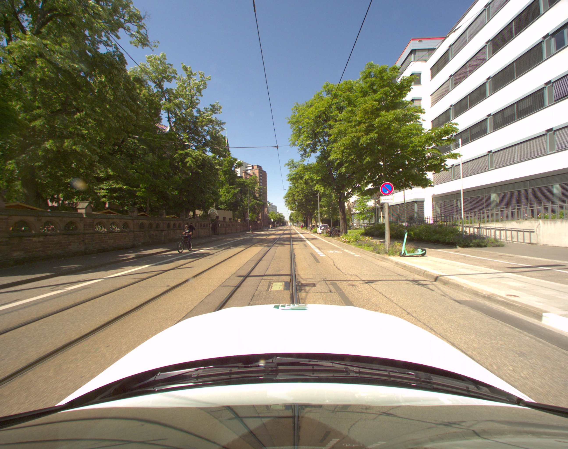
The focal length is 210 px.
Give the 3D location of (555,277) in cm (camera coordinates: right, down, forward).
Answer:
(660, 132, 524)

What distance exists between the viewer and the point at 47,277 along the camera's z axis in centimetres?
727

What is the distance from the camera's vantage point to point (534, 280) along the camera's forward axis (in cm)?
508

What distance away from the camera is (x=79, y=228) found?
11.2 m

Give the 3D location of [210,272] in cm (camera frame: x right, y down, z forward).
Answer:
(-257, 160, 707)

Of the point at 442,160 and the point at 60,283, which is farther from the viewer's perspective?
the point at 442,160

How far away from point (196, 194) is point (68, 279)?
2125 centimetres

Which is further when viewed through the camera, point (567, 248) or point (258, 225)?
point (258, 225)

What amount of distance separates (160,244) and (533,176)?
28.0m

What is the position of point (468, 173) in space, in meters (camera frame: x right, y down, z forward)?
(17.24, -4.68, 20.33)

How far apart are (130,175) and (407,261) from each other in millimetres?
19240

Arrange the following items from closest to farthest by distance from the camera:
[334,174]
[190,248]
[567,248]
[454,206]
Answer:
[567,248], [190,248], [334,174], [454,206]

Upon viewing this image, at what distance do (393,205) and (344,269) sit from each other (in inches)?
1115

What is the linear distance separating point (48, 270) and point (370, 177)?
16.3m

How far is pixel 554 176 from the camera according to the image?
13517 millimetres

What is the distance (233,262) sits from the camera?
8.77 meters

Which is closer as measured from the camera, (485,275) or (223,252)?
(485,275)

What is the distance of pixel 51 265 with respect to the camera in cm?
894

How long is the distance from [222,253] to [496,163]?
2256 cm

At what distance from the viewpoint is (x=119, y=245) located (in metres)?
13.6

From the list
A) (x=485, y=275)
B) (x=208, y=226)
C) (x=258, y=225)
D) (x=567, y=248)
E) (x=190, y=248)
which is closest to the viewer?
(x=485, y=275)

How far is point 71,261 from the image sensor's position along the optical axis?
9806mm

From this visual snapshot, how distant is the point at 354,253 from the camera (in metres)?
11.0
